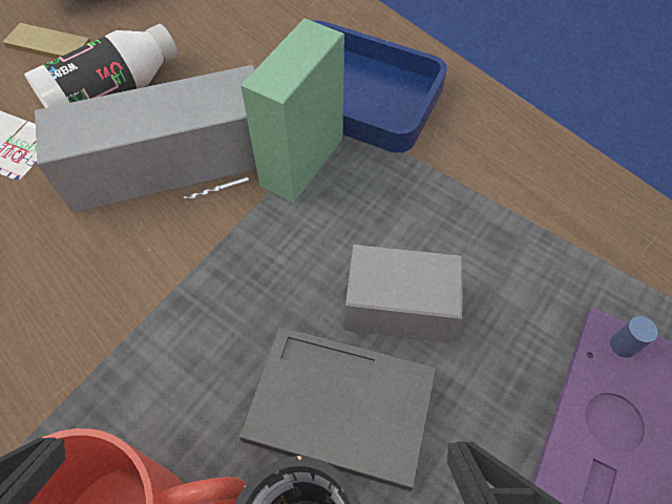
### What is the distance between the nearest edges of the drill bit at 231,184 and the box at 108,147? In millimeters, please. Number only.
7

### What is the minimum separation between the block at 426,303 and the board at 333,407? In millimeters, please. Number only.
13

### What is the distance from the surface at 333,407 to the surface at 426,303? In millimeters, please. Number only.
85

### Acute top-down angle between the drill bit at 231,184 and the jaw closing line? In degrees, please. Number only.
22

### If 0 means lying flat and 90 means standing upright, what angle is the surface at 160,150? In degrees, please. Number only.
90

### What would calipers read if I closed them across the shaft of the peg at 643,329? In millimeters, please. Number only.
17

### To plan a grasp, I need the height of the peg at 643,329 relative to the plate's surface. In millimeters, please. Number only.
28

